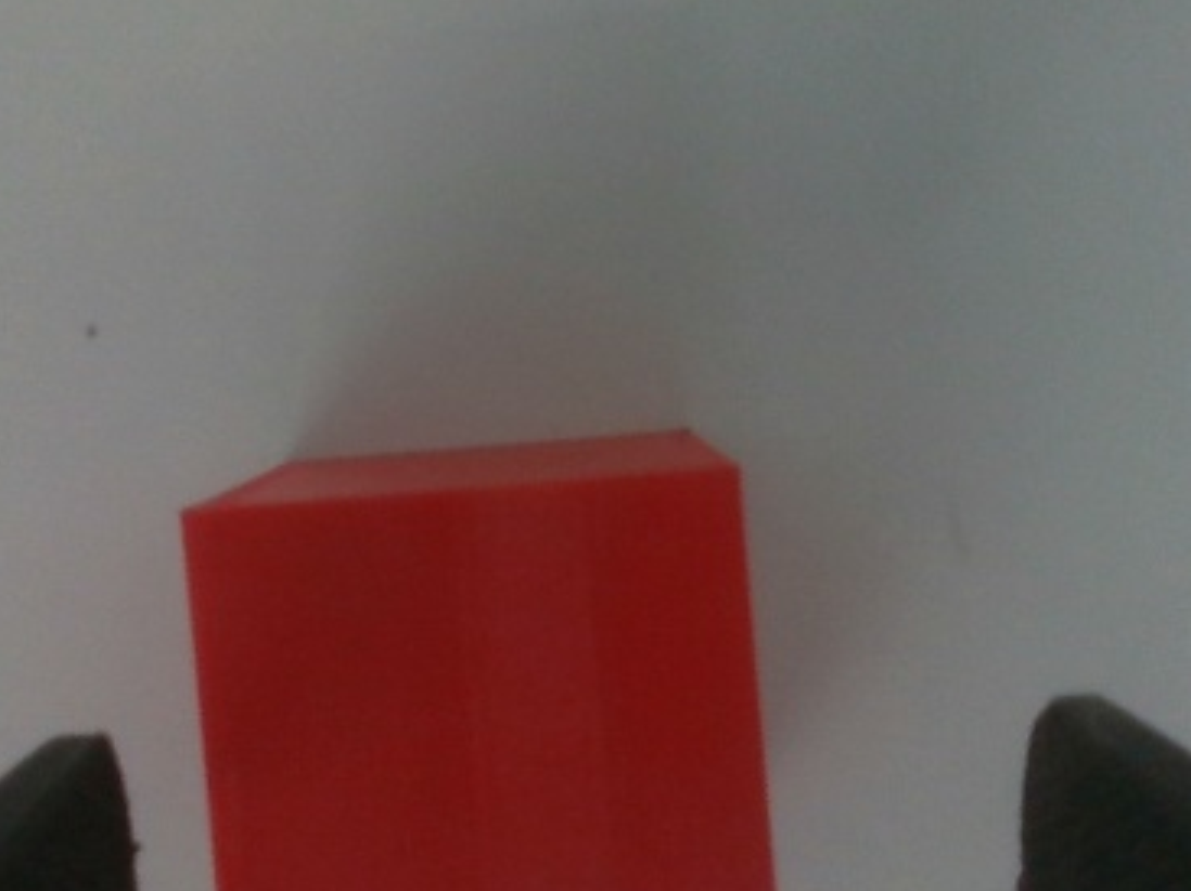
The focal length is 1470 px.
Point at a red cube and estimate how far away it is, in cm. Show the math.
Pixel: (489, 772)
Edge pixels: (210, 768), (758, 721)
Apparent size = √((758 - 210)² + (768 - 721)²) = 550 px
Physical size ≈ 5.0 cm
Distance = focal length × physical size / apparent size = 1470 × 5.0 / 550 = 13.4 cm
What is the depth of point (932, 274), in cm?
18.1
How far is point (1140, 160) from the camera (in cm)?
18.0
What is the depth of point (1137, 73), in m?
0.18
